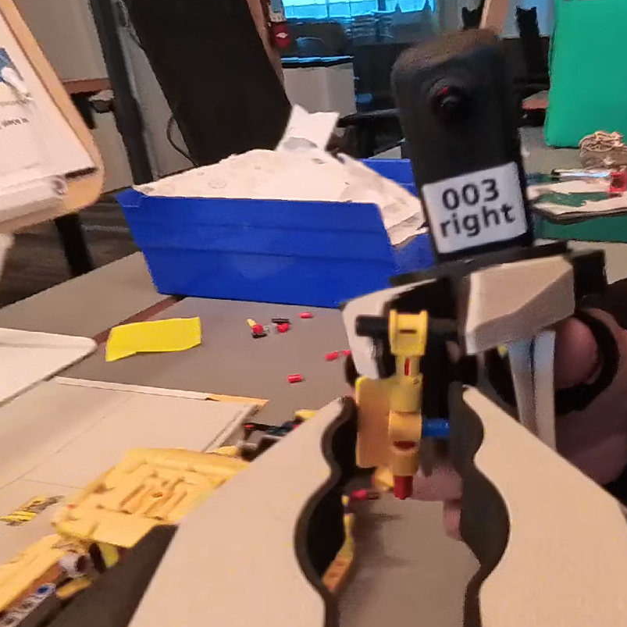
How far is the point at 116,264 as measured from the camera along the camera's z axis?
0.854m

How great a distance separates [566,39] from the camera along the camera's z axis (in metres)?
1.346

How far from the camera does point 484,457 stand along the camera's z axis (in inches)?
4.03

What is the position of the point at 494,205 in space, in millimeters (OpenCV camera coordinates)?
(78, -42, 270)

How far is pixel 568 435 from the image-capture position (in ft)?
0.834

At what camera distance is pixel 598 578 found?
7.3cm

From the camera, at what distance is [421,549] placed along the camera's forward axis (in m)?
0.297

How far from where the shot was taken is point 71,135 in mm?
584

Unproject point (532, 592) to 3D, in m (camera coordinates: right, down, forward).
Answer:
(0.029, 0.036, 0.073)

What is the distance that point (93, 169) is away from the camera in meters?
0.589

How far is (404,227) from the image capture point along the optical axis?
0.675 m
